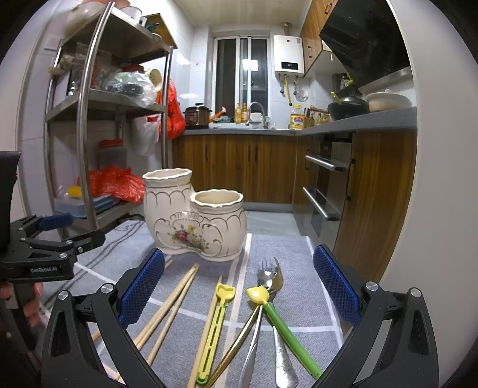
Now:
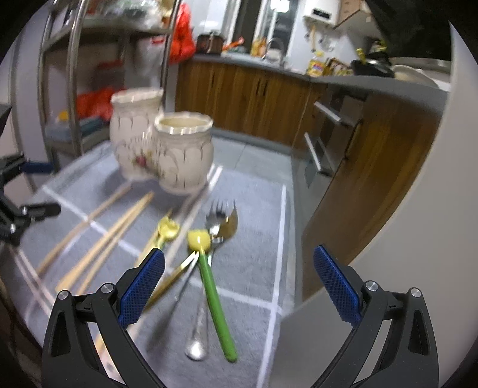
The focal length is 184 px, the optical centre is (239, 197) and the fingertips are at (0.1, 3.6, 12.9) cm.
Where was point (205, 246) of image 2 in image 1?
[266, 297]
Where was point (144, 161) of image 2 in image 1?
[184, 235]
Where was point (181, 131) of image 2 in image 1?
[221, 204]
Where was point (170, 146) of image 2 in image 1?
[212, 218]
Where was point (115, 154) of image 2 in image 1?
[152, 230]
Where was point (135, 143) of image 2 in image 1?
[175, 218]
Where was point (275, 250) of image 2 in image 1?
[320, 287]
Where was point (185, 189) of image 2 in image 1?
[227, 256]
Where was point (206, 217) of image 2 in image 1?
[256, 276]
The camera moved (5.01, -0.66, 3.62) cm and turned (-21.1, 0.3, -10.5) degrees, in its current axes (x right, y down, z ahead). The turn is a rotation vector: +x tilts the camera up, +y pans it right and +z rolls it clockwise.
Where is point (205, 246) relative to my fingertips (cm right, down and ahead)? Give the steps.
Match in image 1: (266, 297)
Lens distortion: large, but it mostly cancels out here
Without the rotation = (266, 297) rotated by (21.1, -0.3, 10.5) degrees = (251, 224)
Disparity in x = 251 − 205 = 46 px
Pixels from centre = 251 − 239 = 12 px
Depth = (focal length × move right − pixels from centre × move ahead) / disparity = (184 × 5.01 − 12 × 3.62) / 46 = (921.84 − 43.44) / 46 = 878.4 / 46 = 19.1 cm
Right of the camera ≈ -3.7 cm
Down from the camera ≈ 5.3 cm
From the fingertips = (right, down, depth) − fingertips = (-3.7, 5.3, 19.1) − (0.1, 3.6, 12.9) = (-3.8, 1.7, 6.2) cm
Would closing now pinch that exact spot? no
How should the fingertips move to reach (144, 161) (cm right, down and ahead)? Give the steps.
Match in image 1: (184, 235)
Lens distortion: too large to triangulate
Depth ≈ 23.4 cm
Right of the camera ≈ -13.6 cm
Down from the camera ≈ -5.1 cm
From the fingertips = (right, down, depth) − fingertips = (-13.6, -5.1, 23.4) − (0.1, 3.6, 12.9) = (-13.7, -8.7, 10.5) cm
Would closing now pinch that exact spot? no
